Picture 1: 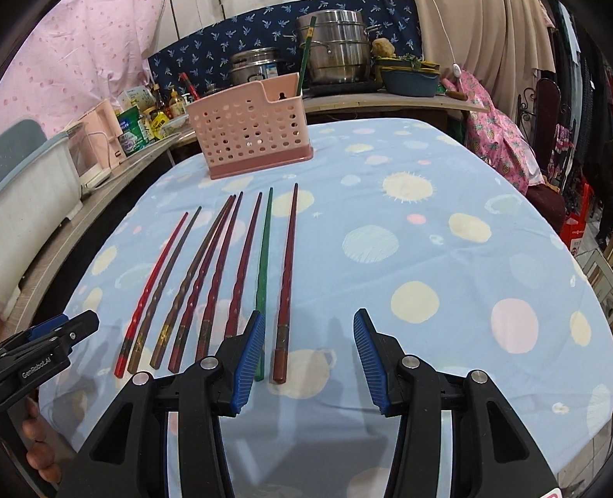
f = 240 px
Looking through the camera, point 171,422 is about 11.3 cm away.
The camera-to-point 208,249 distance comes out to 23.7 cm.
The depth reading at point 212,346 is 15.7 cm.
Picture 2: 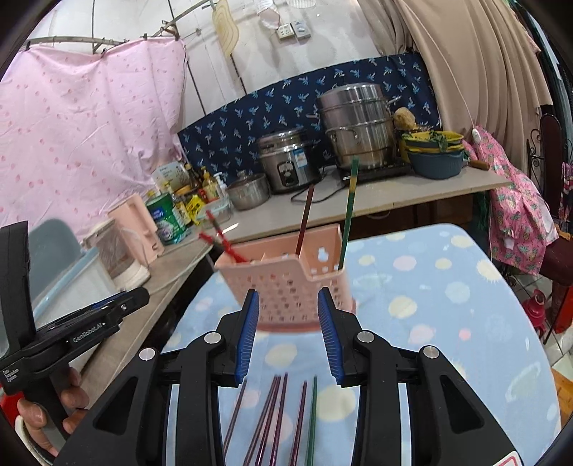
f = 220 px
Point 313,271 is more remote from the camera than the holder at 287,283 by 5.6 cm.
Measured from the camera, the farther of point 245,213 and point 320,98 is point 245,213.
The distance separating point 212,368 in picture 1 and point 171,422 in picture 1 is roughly 10.6 cm.
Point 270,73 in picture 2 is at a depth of 98.3 cm.
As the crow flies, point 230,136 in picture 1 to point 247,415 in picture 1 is 37.1 cm.
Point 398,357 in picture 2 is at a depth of 6.8 cm.
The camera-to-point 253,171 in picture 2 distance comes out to 123.7 cm.
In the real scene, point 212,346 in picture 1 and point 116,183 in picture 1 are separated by 46.2 cm, point to point.
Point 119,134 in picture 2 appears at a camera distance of 72.0 cm.
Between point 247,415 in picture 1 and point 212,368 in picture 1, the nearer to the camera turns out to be point 212,368 in picture 1.
